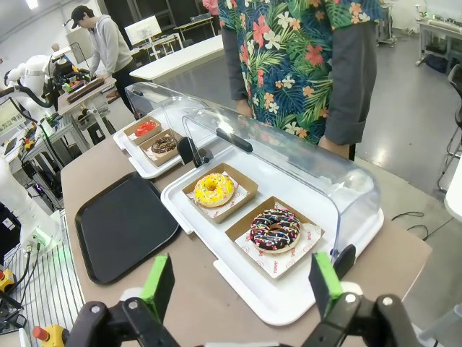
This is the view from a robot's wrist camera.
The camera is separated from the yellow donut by 615 mm.
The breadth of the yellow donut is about 93 mm.
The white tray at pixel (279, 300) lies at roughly 398 mm from the camera.
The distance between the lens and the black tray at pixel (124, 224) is 640 mm.
